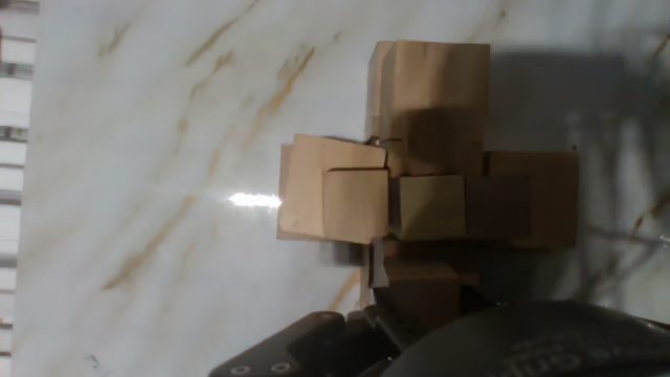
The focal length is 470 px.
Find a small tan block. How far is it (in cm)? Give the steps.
Pixel: (354, 187)
Opposite edges: (355, 170), (355, 242)
Size in pixels = 242 - 170 = 72 px
True size ≈ 3.6 cm
Depth = focal length × true size / size in pixels = 470 × 3.6 / 72 = 23.5 cm
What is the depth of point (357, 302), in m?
0.35
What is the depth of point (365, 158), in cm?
23.8
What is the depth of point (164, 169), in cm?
33.7
